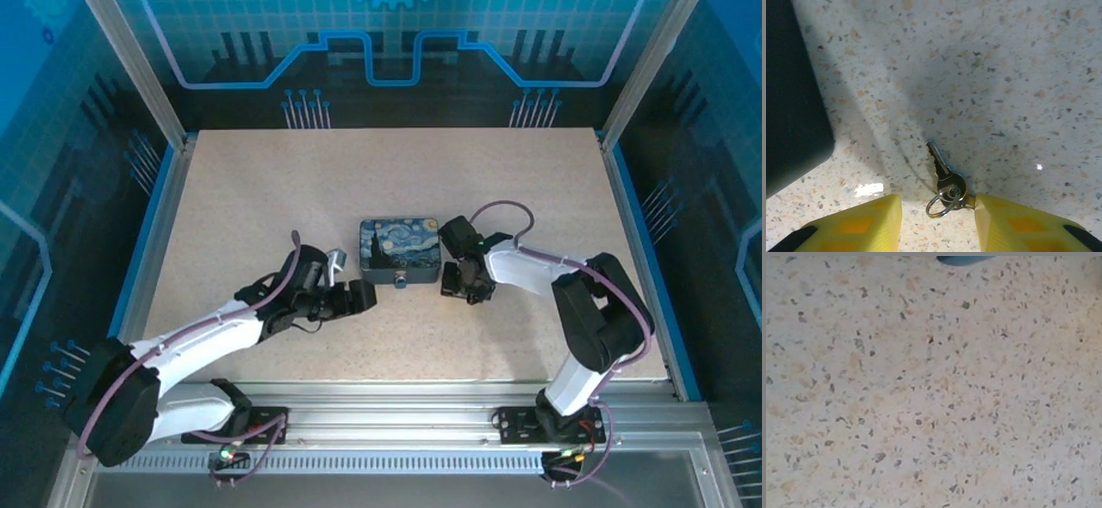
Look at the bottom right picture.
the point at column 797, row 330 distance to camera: 16.3 centimeters
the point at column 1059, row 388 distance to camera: 23.9 centimeters
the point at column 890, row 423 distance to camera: 18.4 centimeters
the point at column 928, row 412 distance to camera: 19.4 centimeters
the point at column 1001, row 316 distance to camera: 21.5 centimeters
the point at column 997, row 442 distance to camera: 21.5 centimeters
